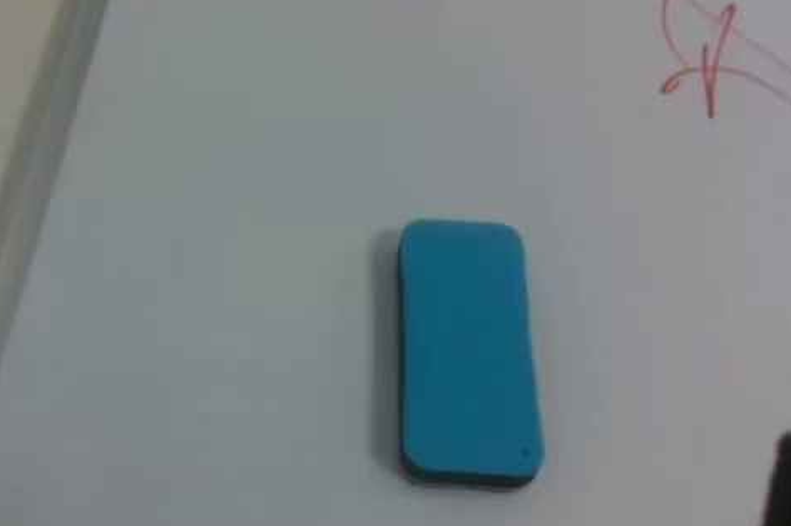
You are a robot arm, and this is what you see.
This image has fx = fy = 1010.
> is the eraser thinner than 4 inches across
yes
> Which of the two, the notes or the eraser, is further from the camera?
It's the notes.
